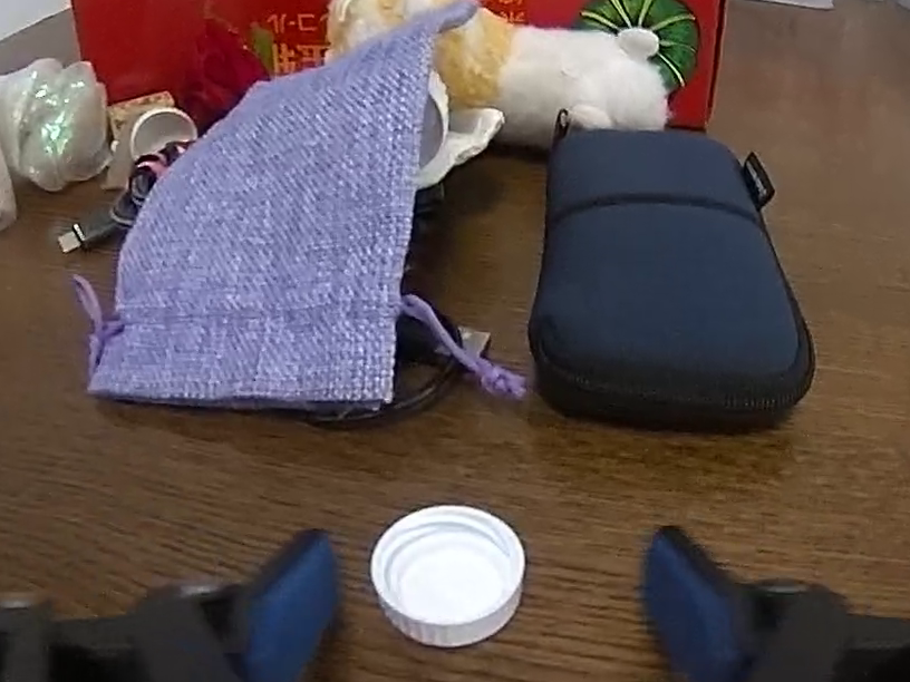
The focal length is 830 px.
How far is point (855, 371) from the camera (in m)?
0.22
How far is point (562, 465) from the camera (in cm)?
19.5
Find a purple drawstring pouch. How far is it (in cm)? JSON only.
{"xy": [279, 251], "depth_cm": 21.5}
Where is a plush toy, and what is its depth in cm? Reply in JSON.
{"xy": [547, 67], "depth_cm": 30.3}
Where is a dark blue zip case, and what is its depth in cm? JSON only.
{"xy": [658, 284], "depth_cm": 20.9}
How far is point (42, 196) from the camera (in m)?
0.33
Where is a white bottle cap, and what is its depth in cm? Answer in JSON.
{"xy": [449, 576], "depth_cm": 15.8}
